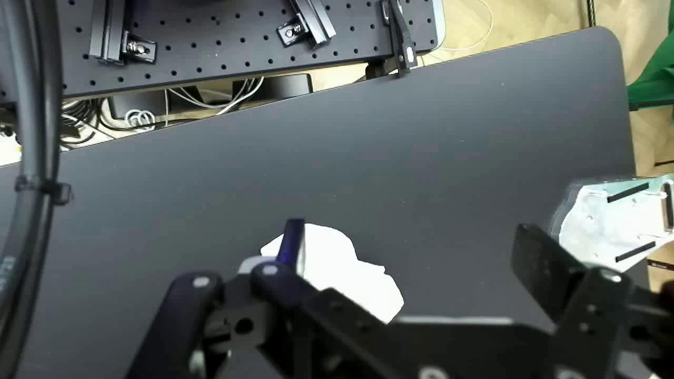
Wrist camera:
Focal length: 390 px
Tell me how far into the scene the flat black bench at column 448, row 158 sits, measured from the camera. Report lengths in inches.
Roughly 23.7 in.
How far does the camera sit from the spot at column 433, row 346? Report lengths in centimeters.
Estimated at 8.5 cm.
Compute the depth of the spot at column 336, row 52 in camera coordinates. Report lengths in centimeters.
I'd say 53.2 cm.
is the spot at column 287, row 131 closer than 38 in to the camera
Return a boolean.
True
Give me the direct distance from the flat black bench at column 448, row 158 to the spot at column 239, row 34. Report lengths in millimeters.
It's about 350 mm.
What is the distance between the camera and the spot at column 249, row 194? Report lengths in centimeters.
52.0 cm.
